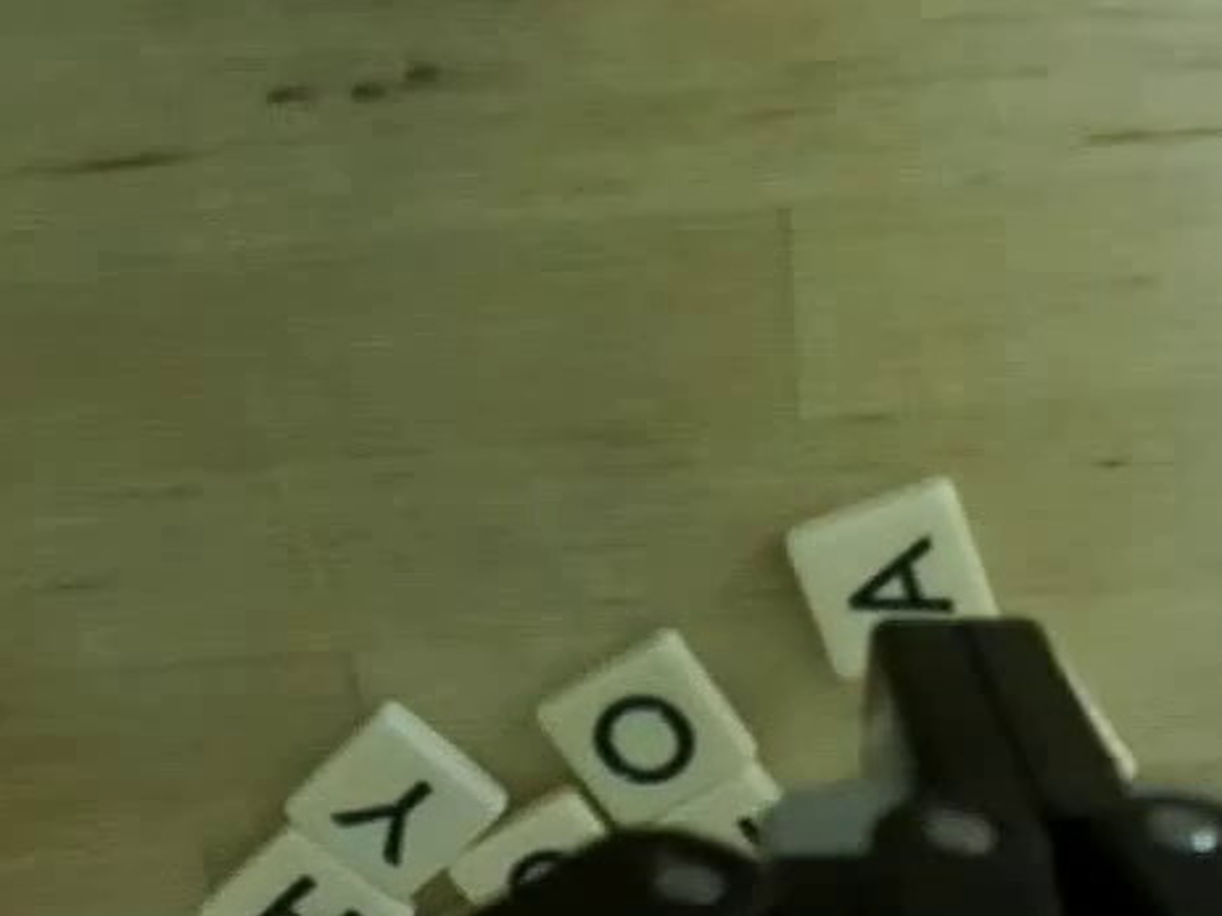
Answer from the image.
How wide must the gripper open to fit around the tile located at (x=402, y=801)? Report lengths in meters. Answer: 0.019 meters.
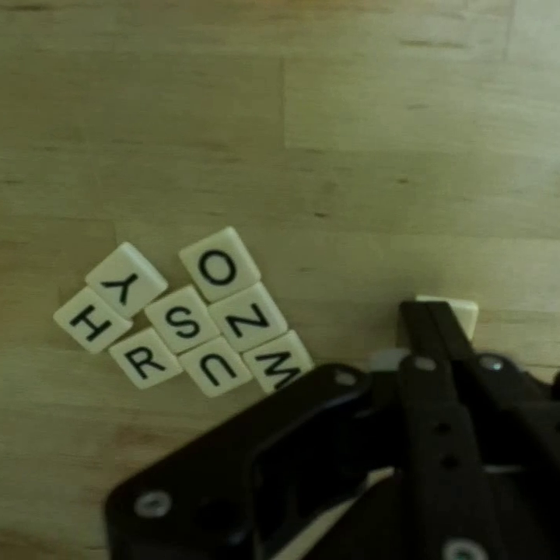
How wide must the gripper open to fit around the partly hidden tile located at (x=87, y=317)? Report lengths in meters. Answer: 0.018 meters.
